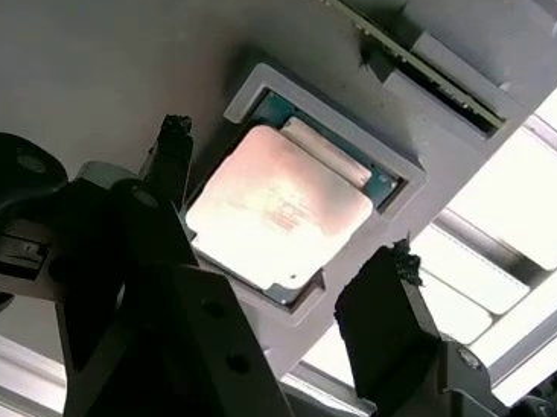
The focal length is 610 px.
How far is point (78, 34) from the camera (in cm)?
16.2
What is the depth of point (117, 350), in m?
0.095
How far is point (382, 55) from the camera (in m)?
0.151
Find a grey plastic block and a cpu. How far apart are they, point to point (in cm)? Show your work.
Grey plastic block: pixel (55, 19), depth ≈ 16.0 cm
Cpu: pixel (280, 210), depth ≈ 17.3 cm
Offset across the image ≈ 7.9 cm
Depth offset = 17.3 − 16.0 = 1.3 cm
Distance = √(offset across the image² + depth offset²) = √(7.9² + 1.3²) = 8.0 cm
